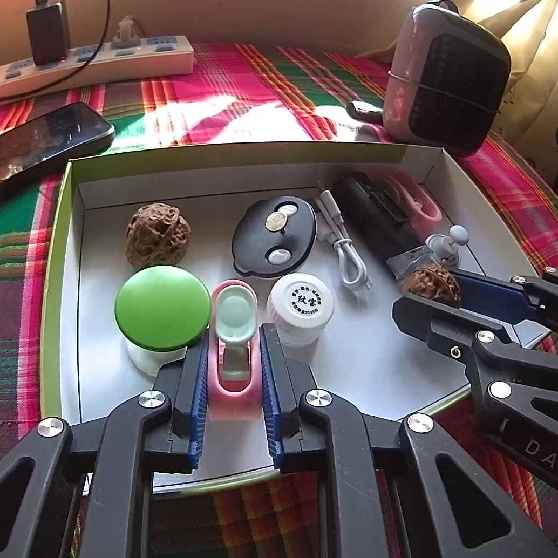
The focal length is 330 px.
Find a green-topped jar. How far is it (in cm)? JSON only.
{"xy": [162, 309], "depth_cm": 10.7}
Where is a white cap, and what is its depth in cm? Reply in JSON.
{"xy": [300, 304], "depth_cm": 12.8}
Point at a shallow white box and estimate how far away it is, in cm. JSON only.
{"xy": [80, 184], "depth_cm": 15.8}
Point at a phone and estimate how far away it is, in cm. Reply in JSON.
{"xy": [11, 158], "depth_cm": 18.5}
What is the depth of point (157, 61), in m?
0.288
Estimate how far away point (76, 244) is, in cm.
14.8
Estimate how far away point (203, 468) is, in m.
0.101
